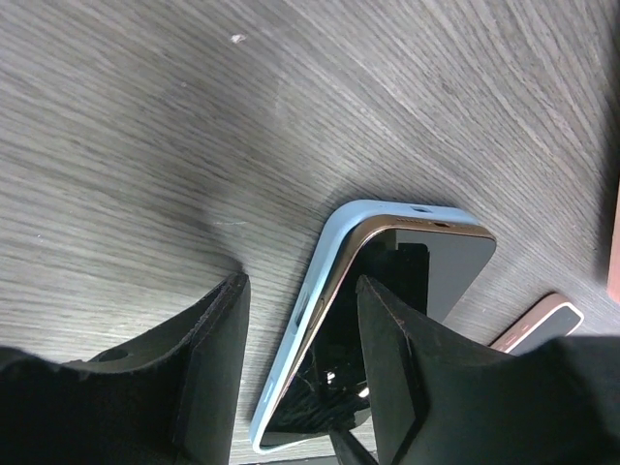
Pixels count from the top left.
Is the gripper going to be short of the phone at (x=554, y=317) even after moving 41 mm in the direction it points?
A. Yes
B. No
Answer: A
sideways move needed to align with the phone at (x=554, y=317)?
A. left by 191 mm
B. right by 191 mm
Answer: B
